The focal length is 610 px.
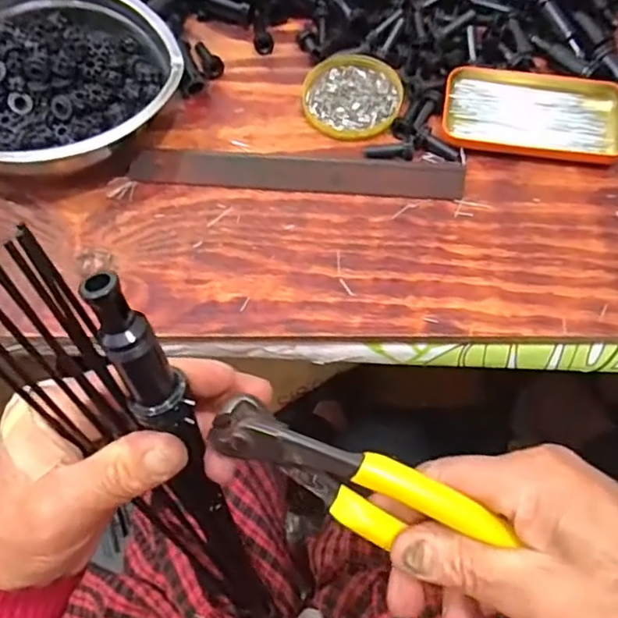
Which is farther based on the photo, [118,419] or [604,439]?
[604,439]

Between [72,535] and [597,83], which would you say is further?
[597,83]

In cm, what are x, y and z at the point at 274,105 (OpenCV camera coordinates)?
(-3.0, -17.9, 53.4)

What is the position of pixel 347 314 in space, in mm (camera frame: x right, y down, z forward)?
(28, 4, 444)

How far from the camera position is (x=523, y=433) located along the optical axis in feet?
3.66

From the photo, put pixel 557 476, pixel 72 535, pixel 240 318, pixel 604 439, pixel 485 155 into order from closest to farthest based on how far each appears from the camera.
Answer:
1. pixel 557 476
2. pixel 72 535
3. pixel 240 318
4. pixel 485 155
5. pixel 604 439

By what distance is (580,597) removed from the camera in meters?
0.20

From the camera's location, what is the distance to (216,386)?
0.25m

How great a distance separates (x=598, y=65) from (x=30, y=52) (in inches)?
18.85

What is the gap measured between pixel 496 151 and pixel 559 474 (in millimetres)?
348

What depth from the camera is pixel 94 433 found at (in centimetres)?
26.0

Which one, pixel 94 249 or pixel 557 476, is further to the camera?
pixel 94 249

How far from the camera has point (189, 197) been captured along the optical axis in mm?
498

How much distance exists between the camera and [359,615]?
47.2 centimetres

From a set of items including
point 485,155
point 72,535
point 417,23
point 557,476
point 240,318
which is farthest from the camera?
point 417,23

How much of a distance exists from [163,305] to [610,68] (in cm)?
42.5

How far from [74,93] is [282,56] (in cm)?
18.9

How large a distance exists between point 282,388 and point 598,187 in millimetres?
759

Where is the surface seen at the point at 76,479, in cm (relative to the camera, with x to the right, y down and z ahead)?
(-9.3, 6.9, 24.5)

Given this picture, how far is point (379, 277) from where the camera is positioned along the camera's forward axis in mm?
457

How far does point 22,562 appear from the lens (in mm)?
241

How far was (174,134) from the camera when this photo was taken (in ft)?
1.71

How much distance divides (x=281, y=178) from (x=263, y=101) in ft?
0.29
